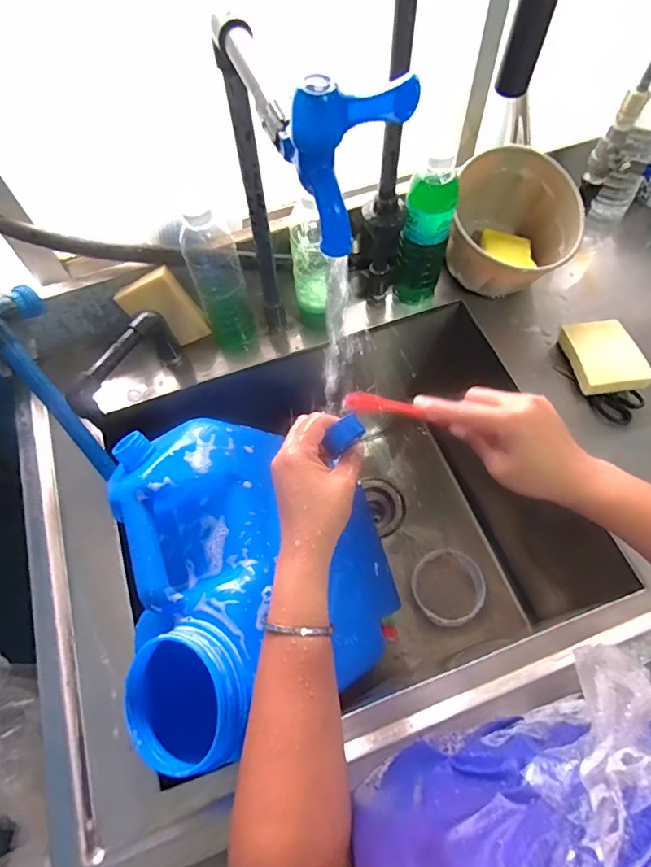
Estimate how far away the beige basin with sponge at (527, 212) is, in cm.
63.7
